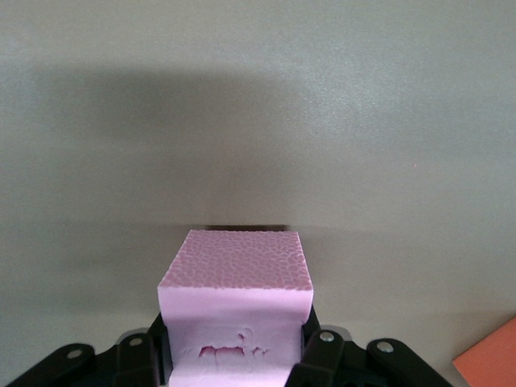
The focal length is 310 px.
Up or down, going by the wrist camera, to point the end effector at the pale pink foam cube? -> up
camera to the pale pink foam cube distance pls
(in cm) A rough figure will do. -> 12 centimetres
